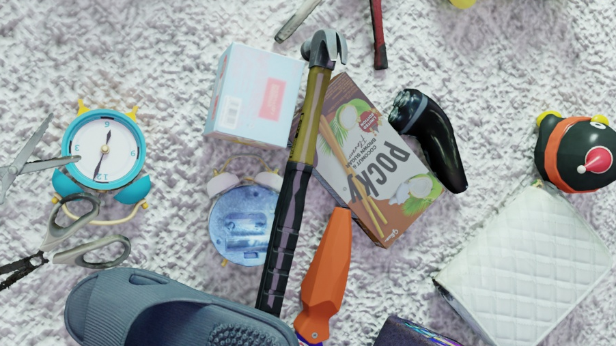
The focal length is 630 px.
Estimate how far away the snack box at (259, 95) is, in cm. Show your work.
Edges: (265, 50), (244, 143)
Real size ≈ 10.2 cm
Size in pixels = √((265 - 244)² + (143 - 50)²) = 95 px
Distance from the camera = focal length × real size / size in pixels = 630 × 10.2 / 95 = 67.6 cm
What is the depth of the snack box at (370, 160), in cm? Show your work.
Edges: (328, 86), (431, 205)
Real size ≈ 18.4 cm
Size in pixels = √((431 - 328)² + (205 - 86)²) = 157 px
Distance from the camera = focal length × real size / size in pixels = 630 × 18.4 / 157 = 73.8 cm
